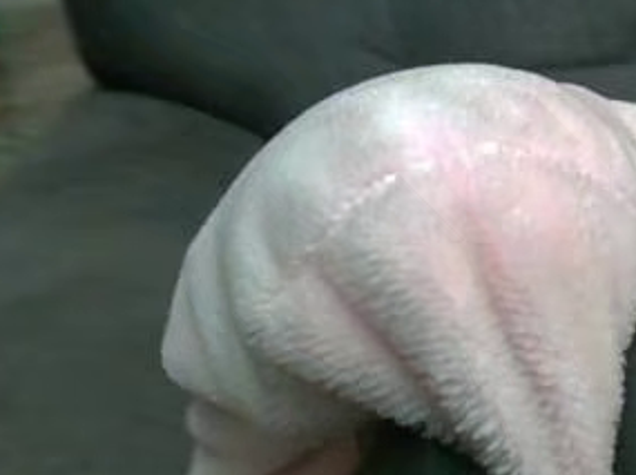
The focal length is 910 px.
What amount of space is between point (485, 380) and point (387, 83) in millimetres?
29

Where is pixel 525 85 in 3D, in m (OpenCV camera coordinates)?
(0.019, -0.014, 0.080)

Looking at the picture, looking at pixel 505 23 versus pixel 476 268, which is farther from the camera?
pixel 505 23

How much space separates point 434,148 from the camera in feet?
0.222

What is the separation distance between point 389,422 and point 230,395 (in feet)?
0.062

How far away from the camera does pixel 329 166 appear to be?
0.231 ft

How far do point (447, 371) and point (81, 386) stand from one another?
1.542 feet

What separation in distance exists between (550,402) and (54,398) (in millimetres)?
467

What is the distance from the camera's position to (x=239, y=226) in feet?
0.251

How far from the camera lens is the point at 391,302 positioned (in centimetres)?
6.3

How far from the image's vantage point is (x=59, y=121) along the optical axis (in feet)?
2.916

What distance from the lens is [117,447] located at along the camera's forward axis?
1.562ft

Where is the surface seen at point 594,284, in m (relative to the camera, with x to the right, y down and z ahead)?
(0.021, 0.003, 0.067)

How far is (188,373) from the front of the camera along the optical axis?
9.0 centimetres

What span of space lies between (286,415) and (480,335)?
0.024 metres

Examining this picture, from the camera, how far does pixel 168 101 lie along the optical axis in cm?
89.7

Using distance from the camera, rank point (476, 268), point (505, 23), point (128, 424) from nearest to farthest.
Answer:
1. point (476, 268)
2. point (128, 424)
3. point (505, 23)

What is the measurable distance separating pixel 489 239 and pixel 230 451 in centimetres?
5.0

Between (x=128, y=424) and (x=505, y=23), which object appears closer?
(x=128, y=424)

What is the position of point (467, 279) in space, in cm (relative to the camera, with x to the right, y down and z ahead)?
(1.0, 0.3, 6.3)

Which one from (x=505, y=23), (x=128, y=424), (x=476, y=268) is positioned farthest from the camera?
(x=505, y=23)

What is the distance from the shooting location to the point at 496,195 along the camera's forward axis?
6.5cm
